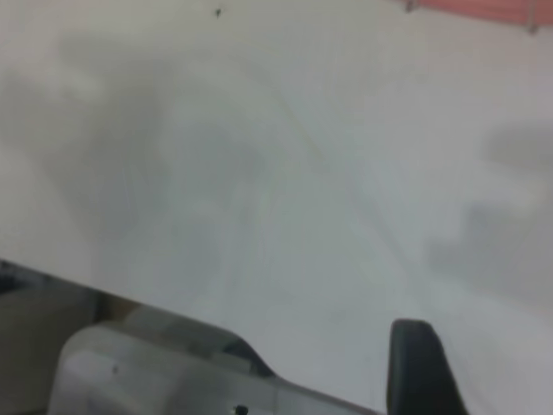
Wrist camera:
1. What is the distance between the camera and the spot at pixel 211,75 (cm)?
48.4 cm
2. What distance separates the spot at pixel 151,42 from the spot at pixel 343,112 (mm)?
168 mm
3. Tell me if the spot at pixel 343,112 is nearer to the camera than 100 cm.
yes
